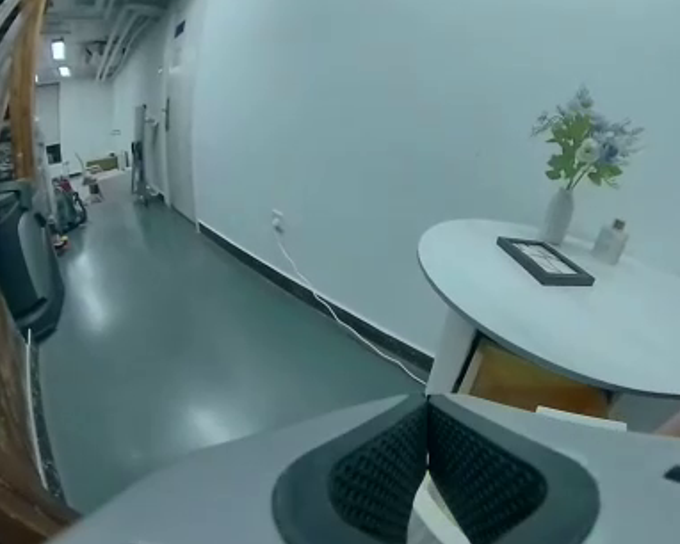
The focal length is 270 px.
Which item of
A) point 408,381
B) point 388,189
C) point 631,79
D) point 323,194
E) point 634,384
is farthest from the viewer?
point 323,194

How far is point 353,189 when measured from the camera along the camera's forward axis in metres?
1.047

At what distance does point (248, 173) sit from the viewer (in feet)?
5.067

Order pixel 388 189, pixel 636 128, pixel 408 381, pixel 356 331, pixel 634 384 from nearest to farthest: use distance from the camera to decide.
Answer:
pixel 634 384 → pixel 636 128 → pixel 388 189 → pixel 408 381 → pixel 356 331

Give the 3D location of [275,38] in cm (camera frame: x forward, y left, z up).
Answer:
(111.1, 39.2, 113.0)

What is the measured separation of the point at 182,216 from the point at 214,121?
1.225m

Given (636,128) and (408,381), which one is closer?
(636,128)

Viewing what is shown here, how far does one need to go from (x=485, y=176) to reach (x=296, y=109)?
0.898m

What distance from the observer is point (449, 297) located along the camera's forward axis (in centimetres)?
27.4

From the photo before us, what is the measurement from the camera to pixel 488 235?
47.1cm

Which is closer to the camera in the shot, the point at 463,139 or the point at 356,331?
the point at 463,139

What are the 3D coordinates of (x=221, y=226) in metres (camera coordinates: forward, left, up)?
(1.996, 0.877, 0.324)

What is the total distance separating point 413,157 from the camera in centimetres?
82.6

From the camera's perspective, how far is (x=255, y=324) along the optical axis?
136.2 cm

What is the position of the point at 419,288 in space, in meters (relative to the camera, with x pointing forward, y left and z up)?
(0.980, -0.294, -0.065)

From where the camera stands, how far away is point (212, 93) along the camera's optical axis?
5.365 feet

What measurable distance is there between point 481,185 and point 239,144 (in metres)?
1.406

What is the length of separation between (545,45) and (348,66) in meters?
0.697

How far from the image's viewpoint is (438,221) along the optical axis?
83.7cm

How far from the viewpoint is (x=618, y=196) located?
434 millimetres

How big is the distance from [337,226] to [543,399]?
39.17 inches

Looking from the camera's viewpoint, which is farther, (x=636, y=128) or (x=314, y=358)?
(x=314, y=358)

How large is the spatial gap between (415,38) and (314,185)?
0.714 meters
